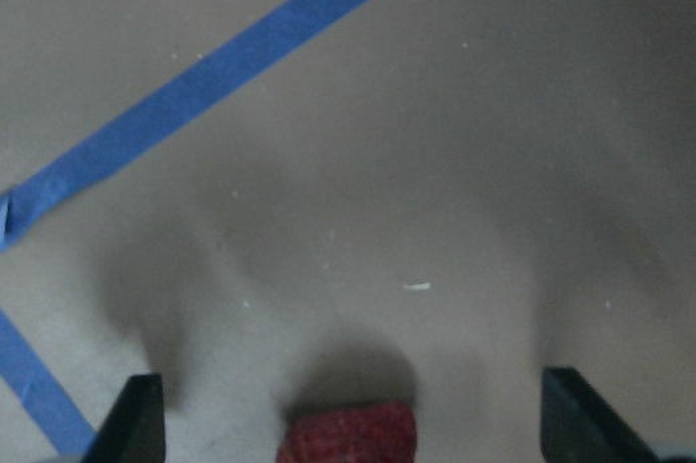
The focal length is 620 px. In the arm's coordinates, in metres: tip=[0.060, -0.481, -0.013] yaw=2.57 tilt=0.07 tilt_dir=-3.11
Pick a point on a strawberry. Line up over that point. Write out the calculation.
Strawberry: pixel (366, 443)
Going straight down, the gripper lands at: (348, 385)
Offset right in the image ≈ 0.001 m
Offset up in the image ≈ -0.001 m
Image right, in the arm's axes = (cos(yaw), sin(yaw)) = (cos(2.57), sin(2.57)) = (-0.841, 0.541)
Image up, in the arm's axes = (-sin(yaw), cos(yaw)) = (-0.541, -0.841)
Move = offset right * image right + offset up * image up = 0.001 * (-0.841, 0.541) + (-0.001) * (-0.541, -0.841) = (0.000, 0.001) m
Goal = tip + move = (0.060, -0.481) + (0.000, 0.001) = (0.060, -0.480) m
Length of the move = sqrt(0.000^2 + 0.001^2) = 0.001 m
Lined up before moving (within 0.02 m)? 0.001 < 0.02, so yes
